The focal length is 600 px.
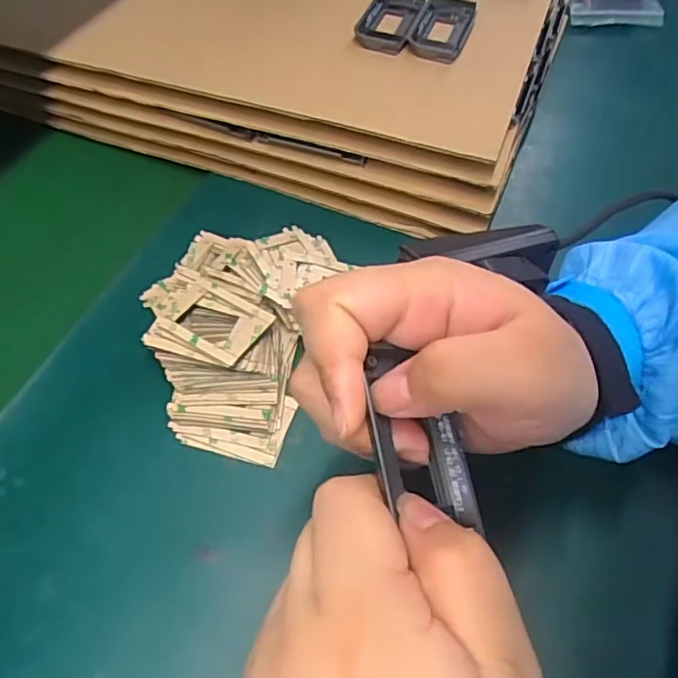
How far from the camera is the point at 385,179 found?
0.379 metres

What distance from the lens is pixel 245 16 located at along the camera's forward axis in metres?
0.502

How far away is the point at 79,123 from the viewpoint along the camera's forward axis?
44.8cm

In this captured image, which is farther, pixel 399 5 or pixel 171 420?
pixel 399 5

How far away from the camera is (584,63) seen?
505 mm

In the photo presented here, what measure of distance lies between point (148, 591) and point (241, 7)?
0.446m

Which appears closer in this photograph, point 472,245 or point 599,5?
point 472,245

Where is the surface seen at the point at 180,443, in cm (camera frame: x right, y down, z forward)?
(-7.9, 5.2, 31.4)

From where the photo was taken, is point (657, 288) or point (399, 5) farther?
point (399, 5)

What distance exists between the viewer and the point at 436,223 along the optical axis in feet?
1.245

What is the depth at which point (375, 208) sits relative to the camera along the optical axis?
1.288ft

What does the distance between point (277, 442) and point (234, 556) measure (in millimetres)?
58

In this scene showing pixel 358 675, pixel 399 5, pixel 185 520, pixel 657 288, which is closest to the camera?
pixel 358 675

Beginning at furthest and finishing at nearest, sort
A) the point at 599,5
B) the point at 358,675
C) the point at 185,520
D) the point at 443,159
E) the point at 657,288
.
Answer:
1. the point at 599,5
2. the point at 443,159
3. the point at 185,520
4. the point at 657,288
5. the point at 358,675

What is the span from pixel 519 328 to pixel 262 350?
0.171 m

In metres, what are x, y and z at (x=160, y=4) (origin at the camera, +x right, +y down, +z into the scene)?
(-0.145, -0.276, 0.490)

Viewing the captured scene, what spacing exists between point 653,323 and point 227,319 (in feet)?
0.713

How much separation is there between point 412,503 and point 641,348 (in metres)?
0.124

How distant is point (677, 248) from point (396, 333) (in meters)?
0.154

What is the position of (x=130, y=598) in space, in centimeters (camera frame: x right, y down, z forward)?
(-8.9, 11.1, 27.3)

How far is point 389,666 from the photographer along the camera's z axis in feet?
0.504

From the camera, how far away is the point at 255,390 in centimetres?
32.0

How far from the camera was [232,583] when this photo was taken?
0.909 ft
